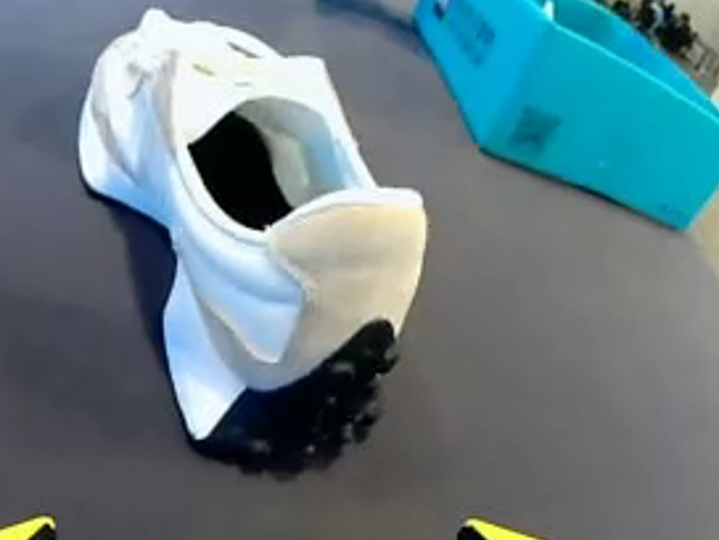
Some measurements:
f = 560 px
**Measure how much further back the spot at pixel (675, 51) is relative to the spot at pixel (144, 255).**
5607 mm

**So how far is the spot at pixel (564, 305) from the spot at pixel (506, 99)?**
197 mm

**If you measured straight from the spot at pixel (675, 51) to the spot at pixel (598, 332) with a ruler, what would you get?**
7339 mm

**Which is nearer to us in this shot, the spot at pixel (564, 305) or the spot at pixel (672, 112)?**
The spot at pixel (564, 305)

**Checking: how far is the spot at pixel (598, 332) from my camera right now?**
378 mm

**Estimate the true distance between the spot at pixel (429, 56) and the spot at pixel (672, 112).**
300 mm

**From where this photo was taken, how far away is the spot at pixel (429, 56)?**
649 mm

